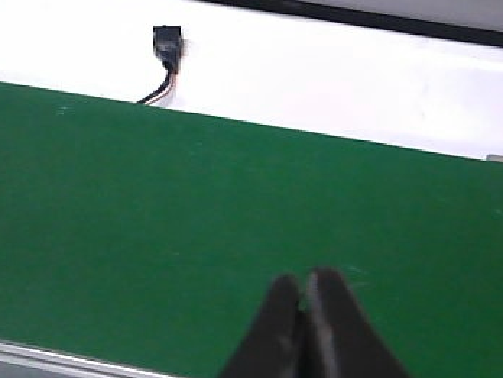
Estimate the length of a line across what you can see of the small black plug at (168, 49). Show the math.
True size ≈ 3.4 cm
Edge pixels: (168, 26), (168, 70)
Apparent size = 70 - 26 = 44 px
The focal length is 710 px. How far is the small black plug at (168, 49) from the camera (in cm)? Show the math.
Distance from the camera = focal length * true size / apparent size = 710 * 3.4 / 44 = 54.9 cm
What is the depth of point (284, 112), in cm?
49.6
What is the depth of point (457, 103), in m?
0.51
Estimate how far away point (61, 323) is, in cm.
31.8
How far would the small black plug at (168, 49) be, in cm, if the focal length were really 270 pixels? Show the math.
Distance from the camera = focal length * true size / apparent size = 270 * 3.4 / 44 = 20.9 cm
